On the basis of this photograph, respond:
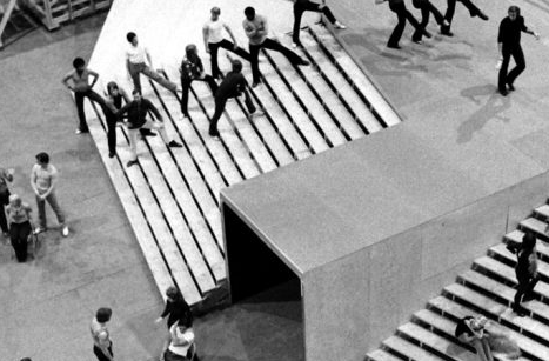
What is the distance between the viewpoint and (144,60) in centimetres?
2139

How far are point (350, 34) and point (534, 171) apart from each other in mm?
5137

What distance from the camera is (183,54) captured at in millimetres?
22723

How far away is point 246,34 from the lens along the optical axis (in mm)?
20737

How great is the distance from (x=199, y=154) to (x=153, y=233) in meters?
1.72

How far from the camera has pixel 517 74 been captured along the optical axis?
19.1 metres

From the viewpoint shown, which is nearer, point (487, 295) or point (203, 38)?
point (487, 295)

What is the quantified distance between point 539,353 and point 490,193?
2369mm

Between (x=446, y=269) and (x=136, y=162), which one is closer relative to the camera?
(x=446, y=269)

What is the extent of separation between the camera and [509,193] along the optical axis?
17092mm

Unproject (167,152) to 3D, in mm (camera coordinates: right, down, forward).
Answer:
(-1849, -484, 20958)

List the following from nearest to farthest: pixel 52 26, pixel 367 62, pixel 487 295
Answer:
pixel 487 295, pixel 367 62, pixel 52 26

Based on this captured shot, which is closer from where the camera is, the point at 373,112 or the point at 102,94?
the point at 373,112

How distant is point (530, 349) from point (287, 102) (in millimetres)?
6489

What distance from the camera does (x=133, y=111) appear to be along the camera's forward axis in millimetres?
20274

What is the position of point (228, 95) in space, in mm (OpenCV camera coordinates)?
(-746, -1385, 19818)

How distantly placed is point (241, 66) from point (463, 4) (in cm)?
415

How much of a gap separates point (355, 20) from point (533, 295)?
689 centimetres

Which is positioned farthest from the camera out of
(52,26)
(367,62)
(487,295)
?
(52,26)

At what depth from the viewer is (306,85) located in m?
20.7

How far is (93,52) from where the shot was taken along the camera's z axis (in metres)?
24.6

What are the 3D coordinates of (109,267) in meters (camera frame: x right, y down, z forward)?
(-2.63, 1.40, 19.31)

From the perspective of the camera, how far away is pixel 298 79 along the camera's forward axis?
2086cm
